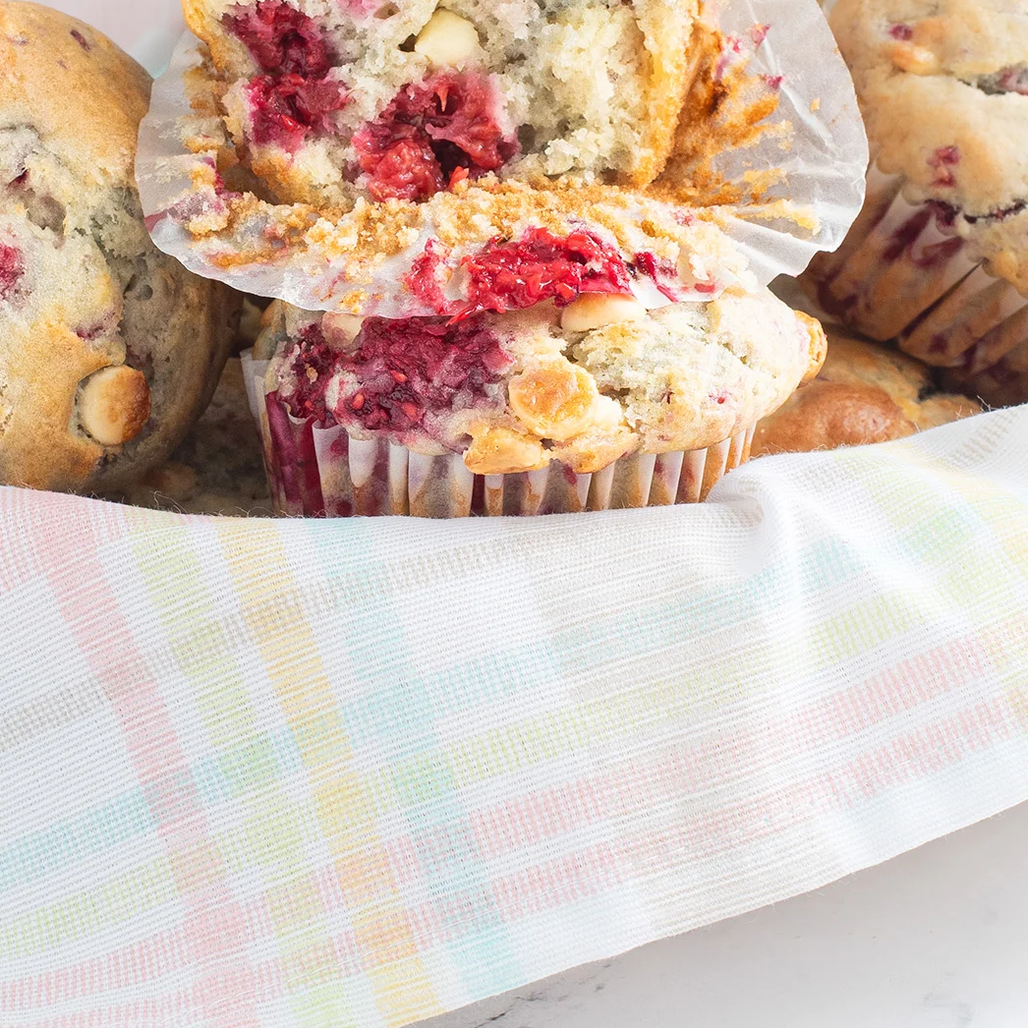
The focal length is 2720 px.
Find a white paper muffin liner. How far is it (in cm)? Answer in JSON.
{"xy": [777, 156], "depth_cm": 42.4}
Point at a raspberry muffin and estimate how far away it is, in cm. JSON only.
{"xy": [526, 402], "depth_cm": 37.7}
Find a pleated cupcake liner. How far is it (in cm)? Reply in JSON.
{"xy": [446, 479], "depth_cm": 39.2}
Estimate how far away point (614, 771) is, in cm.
36.5
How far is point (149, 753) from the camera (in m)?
0.368
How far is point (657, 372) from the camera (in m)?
0.384
